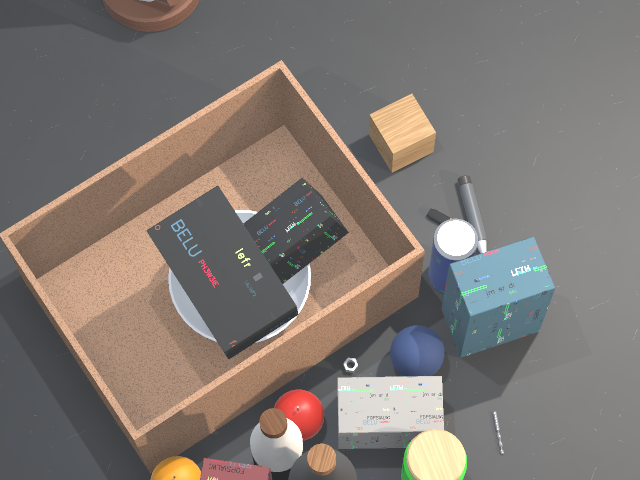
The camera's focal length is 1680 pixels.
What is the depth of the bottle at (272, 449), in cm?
197.1
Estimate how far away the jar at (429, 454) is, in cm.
192.8
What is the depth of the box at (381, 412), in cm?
198.7
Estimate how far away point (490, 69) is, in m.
2.23
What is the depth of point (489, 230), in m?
2.15
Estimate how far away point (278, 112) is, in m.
2.15
